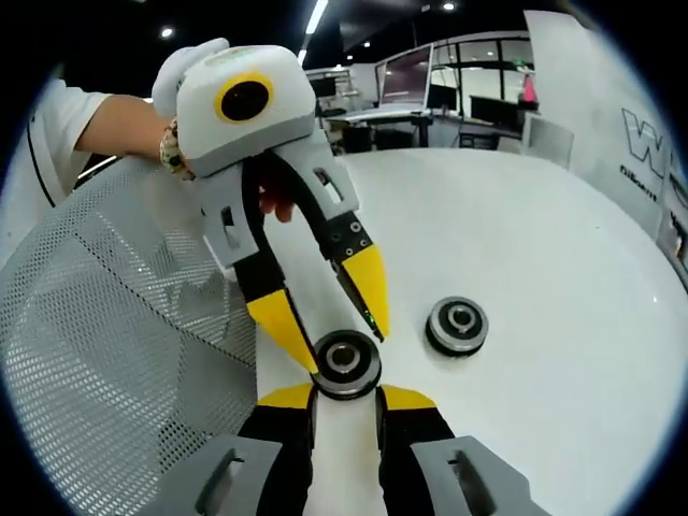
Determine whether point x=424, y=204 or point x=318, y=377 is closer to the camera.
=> Point x=318, y=377
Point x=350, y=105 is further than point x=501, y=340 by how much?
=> 368.8 cm
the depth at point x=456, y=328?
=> 12.7 cm
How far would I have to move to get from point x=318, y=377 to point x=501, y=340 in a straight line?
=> 13.1 cm
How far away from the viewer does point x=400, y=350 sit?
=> 14.3 cm
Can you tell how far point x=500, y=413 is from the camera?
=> 9.7 cm
